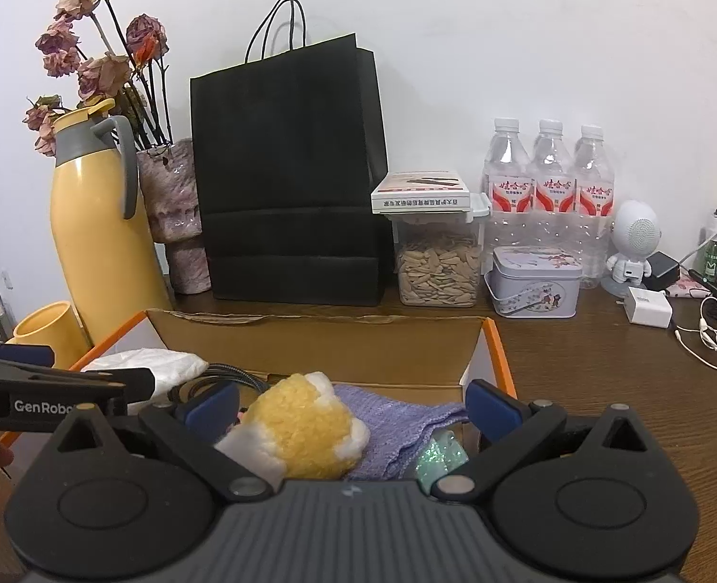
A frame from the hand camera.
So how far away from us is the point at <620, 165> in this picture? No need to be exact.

The camera is 39 cm from the point at <620, 165>.

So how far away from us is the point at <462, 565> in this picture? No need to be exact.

The camera is 4 cm from the point at <462, 565>.

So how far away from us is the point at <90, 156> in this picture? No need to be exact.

The camera is 32 cm from the point at <90, 156>.

